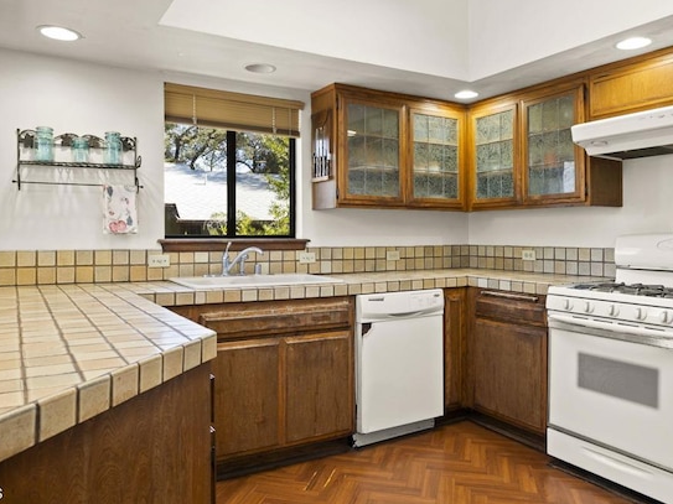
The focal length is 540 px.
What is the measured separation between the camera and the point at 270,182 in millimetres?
3615

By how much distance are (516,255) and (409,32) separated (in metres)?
1.71

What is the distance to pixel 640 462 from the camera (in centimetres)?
236

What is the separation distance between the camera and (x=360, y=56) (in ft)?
9.76

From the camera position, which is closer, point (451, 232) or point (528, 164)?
point (528, 164)

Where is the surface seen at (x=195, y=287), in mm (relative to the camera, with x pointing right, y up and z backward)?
(-699, -178, -2678)

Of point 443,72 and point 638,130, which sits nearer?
point 638,130

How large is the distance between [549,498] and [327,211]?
2135 millimetres

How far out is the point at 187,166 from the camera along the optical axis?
3.36 meters

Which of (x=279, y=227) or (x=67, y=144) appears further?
(x=279, y=227)

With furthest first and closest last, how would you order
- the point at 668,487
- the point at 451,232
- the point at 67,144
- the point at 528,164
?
the point at 451,232, the point at 528,164, the point at 67,144, the point at 668,487

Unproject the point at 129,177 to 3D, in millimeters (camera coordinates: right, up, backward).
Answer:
(-1178, 423, -3087)

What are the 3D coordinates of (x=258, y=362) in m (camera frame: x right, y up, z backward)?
(-0.39, -0.55, -2.70)

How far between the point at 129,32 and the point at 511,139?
236cm

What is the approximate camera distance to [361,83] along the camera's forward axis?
133 inches

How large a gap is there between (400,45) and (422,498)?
243 cm

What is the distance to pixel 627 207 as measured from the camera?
316 cm

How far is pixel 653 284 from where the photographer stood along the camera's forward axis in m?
2.77

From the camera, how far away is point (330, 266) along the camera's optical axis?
3655mm

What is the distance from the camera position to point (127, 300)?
7.12 ft

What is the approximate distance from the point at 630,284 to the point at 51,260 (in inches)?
121

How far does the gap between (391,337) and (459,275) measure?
0.67m

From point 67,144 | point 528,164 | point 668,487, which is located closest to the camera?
point 668,487
